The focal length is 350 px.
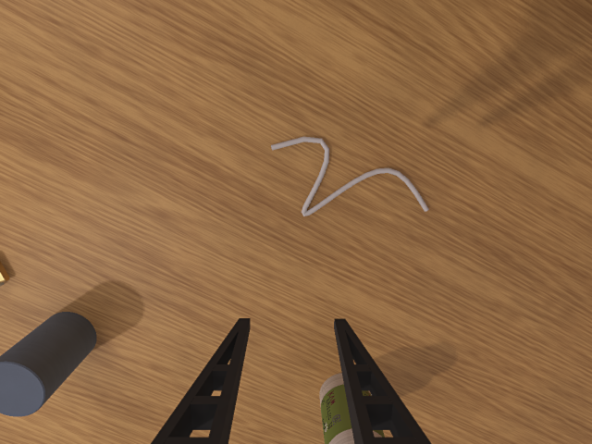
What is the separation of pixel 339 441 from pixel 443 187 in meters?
0.208

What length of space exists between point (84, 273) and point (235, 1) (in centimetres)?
24.3

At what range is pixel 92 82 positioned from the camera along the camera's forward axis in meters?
0.253

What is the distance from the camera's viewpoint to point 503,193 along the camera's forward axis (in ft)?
0.916

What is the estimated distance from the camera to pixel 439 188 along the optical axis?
277 mm

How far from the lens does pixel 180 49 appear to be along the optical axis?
24.8 centimetres

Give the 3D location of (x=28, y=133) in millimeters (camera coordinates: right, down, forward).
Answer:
(-201, -66, 261)

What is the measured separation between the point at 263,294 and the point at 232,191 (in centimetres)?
9.2

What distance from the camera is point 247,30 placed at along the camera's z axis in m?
0.246

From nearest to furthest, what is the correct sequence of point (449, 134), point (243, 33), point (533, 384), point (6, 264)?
point (243, 33), point (449, 134), point (6, 264), point (533, 384)

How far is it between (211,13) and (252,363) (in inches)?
11.21

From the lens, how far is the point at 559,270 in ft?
0.975

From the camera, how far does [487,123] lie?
265mm

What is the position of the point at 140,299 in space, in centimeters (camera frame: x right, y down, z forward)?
(-13.3, 6.6, 29.8)

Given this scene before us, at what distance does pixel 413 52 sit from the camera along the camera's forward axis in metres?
0.251

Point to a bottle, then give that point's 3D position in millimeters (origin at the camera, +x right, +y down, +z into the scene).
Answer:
(338, 412), at (34, 153, 279)

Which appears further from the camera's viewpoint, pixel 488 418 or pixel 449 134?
pixel 488 418

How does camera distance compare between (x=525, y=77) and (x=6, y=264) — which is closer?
(x=525, y=77)

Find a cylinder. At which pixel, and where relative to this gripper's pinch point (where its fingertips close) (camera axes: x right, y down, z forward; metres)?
[43,362], offset (-0.178, 0.060, 0.112)
